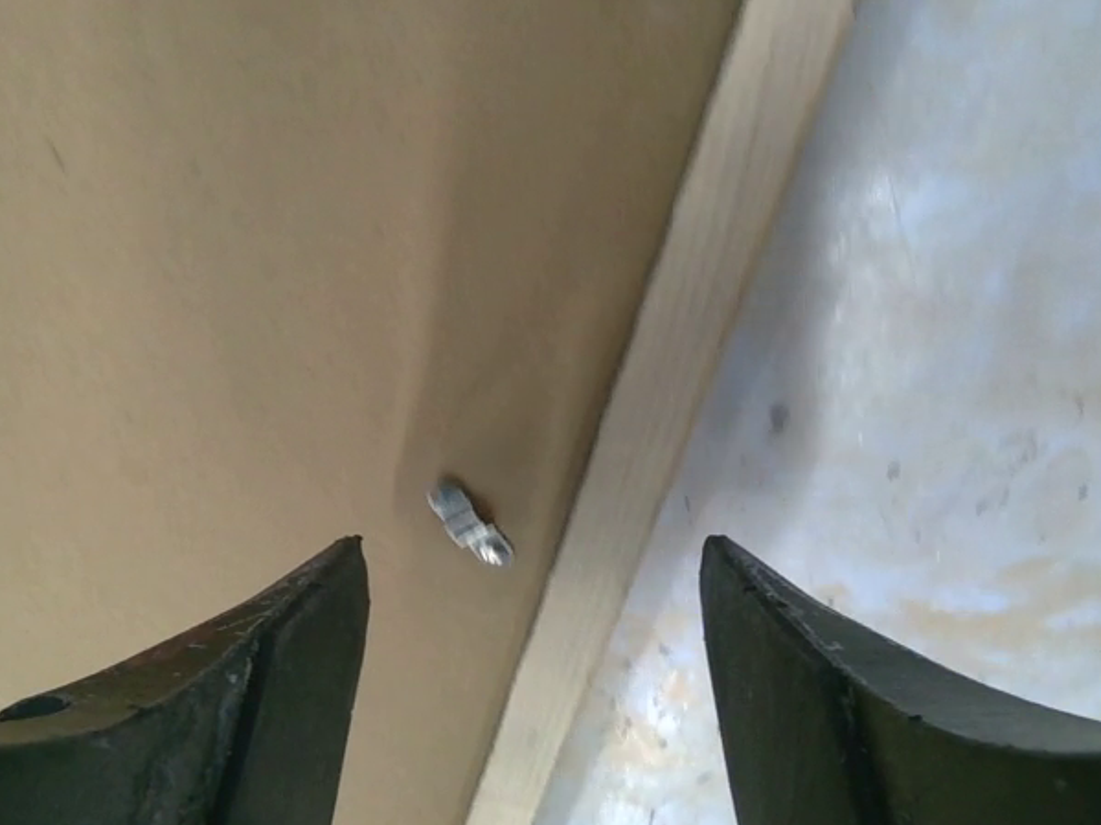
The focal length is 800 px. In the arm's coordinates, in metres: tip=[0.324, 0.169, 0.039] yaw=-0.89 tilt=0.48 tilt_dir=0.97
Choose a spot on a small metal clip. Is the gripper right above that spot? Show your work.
Small metal clip: at (476, 533)
Going straight down, the gripper lands at: (549, 506)
Gap right in the image ≈ -0.016 m
Gap up in the image ≈ -0.007 m
Image right, in the arm's axes = (cos(yaw), sin(yaw)) = (cos(-0.89), sin(-0.89)) = (0.629, -0.777)
Image up, in the arm's axes = (-sin(yaw), cos(yaw)) = (0.777, 0.629)
Move = gap right × image right + gap up × image up = -0.016 × (0.629, -0.777) + (-0.007) × (0.777, 0.629) = (-0.016, 0.008) m
New position = tip + move = (0.324, 0.169) + (-0.016, 0.008) = (0.308, 0.177) m
Distance to move = √((-0.016)² + 0.008²) = 0.018 m
Lined up (within 0.02 m)? 0.018 < 0.02, so yes
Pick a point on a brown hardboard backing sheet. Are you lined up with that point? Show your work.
Brown hardboard backing sheet: at (215, 248)
Going straight down, the gripper lands at: (549, 506)
Gap right in the image ≈ -0.064 m
Gap up in the image ≈ 0.052 m
Image right, in the arm's axes = (cos(yaw), sin(yaw)) = (cos(-0.89), sin(-0.89)) = (0.629, -0.777)
Image up, in the arm's axes = (-sin(yaw), cos(yaw)) = (0.777, 0.629)
Move = gap right × image right + gap up × image up = -0.064 × (0.629, -0.777) + 0.052 × (0.777, 0.629) = (0.000, 0.082) m
New position = tip + move = (0.324, 0.169) + (0.000, 0.082) = (0.324, 0.251) m
Distance to move = √(0.000² + 0.082²) = 0.082 m
Lined up (within 0.02 m)? 0.082 ≥ 0.02, so no
